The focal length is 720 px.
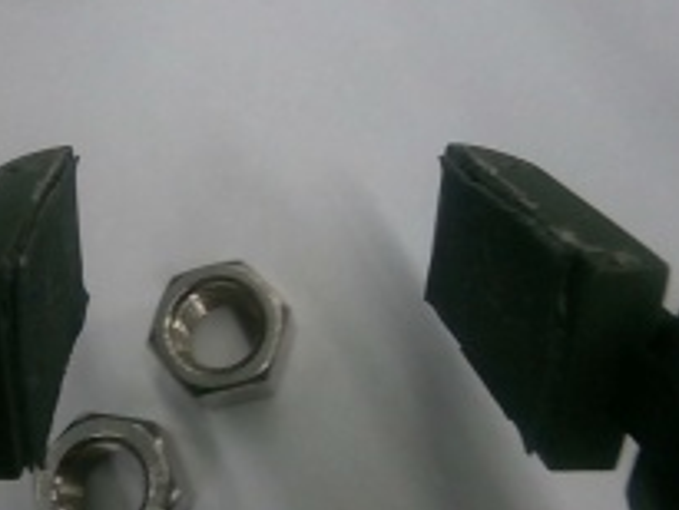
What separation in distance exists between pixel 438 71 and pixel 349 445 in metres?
0.072

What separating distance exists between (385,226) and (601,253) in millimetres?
58

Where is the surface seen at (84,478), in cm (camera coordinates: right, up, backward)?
(-3.9, -3.5, -10.7)

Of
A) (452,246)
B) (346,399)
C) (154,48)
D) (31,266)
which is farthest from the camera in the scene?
(154,48)

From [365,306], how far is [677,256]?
0.167ft

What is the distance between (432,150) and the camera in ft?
0.447

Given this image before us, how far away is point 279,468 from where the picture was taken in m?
0.116

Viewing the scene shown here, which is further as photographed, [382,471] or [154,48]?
[154,48]

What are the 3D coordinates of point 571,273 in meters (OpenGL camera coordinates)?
(0.022, -0.002, -0.076)

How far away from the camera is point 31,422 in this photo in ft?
0.240

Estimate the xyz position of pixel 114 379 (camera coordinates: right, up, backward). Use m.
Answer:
(-0.039, -0.022, -0.121)

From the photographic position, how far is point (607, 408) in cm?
8.1

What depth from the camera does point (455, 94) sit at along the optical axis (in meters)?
0.140

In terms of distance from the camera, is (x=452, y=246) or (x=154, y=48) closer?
(x=452, y=246)

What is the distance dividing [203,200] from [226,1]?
0.153 ft

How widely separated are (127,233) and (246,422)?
4.1 cm

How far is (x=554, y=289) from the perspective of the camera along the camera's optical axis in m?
0.078

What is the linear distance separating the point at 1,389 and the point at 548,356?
0.056 m

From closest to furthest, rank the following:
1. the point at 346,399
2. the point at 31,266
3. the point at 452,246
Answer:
the point at 31,266 → the point at 452,246 → the point at 346,399

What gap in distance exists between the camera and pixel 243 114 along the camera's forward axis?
0.139m

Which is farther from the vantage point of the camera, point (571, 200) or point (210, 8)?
point (210, 8)

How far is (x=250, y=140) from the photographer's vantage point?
0.450 ft

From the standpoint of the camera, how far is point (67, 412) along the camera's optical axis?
0.389ft
